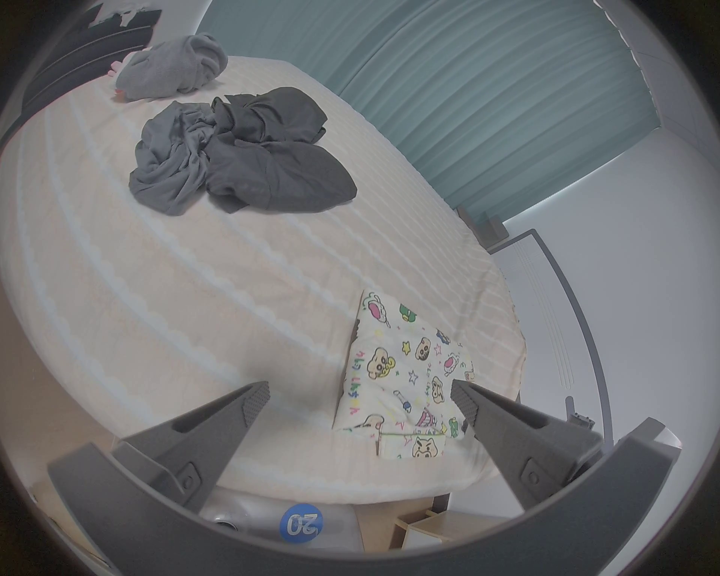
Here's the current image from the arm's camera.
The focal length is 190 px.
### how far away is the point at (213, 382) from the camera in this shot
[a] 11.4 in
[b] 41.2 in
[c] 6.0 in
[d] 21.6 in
c

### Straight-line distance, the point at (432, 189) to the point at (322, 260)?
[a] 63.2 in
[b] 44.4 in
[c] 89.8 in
b

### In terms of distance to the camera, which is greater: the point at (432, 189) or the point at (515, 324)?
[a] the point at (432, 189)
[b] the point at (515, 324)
a

